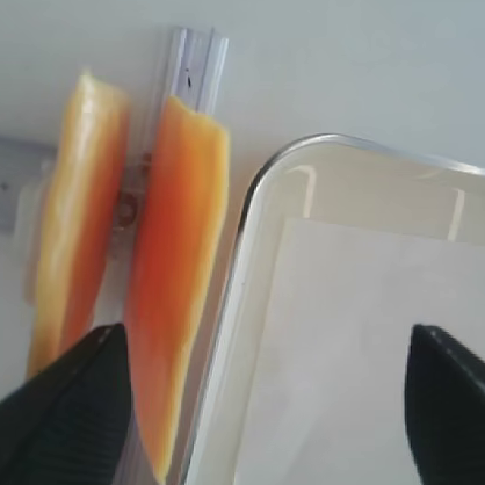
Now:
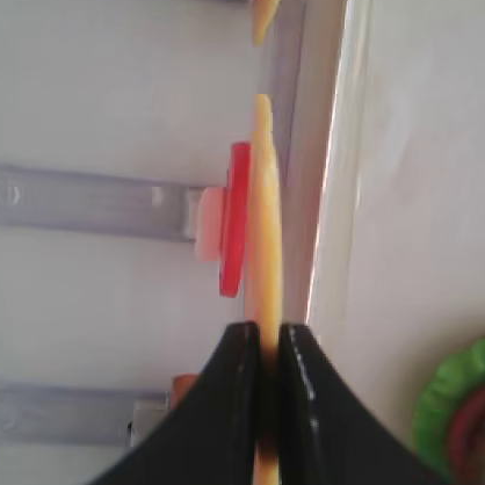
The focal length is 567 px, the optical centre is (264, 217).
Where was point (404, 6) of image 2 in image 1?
[325, 253]
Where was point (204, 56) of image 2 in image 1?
[17, 308]
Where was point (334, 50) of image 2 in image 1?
[216, 309]
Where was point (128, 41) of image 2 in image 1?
out of view
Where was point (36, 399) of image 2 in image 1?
out of view
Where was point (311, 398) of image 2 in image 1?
on the gripper
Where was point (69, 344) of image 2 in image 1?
out of view
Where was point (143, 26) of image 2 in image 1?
out of view
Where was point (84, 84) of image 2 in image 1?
out of view
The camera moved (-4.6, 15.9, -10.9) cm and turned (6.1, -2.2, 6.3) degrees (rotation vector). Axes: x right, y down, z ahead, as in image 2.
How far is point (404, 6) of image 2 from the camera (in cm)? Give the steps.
Same point in image 1: (325, 253)
Lens distortion: small
Corrected for the turn = (325, 253) rotated by (-6.1, 2.2, -6.3) degrees = (355, 306)
Disparity in y = 306 - 6 = 300 px
Pixels from centre = 306 - 217 = 89 px
Depth = (focal length × move down - pixels from centre × move ahead) / disparity = (567 × 15.9 - 89 × (-10.9)) / 300 = (9015.3 - (-970.1)) / 300 = 9985.4 / 300 = 33.3 cm
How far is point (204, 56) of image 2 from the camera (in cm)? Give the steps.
Same point in image 1: (17, 308)
Lens distortion: small
Corrected for the turn = (17, 308) rotated by (-6.1, 2.2, -6.3) degrees = (51, 395)
Disparity in y = 395 - 56 = 339 px
Pixels from centre = 395 - 217 = 178 px
Depth = (focal length × move down - pixels from centre × move ahead) / disparity = (567 × 15.9 - 178 × (-10.9)) / 339 = (9015.3 - (-1940.2)) / 339 = 10955.5 / 339 = 32.3 cm
